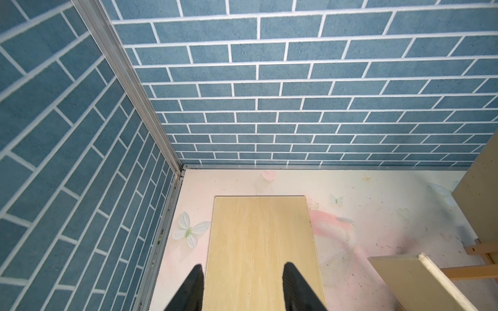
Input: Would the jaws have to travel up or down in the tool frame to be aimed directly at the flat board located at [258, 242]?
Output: Down.
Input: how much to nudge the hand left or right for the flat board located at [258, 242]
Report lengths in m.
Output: Right 0.044 metres.
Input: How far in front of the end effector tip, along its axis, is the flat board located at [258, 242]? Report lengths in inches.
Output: 11.5 inches.
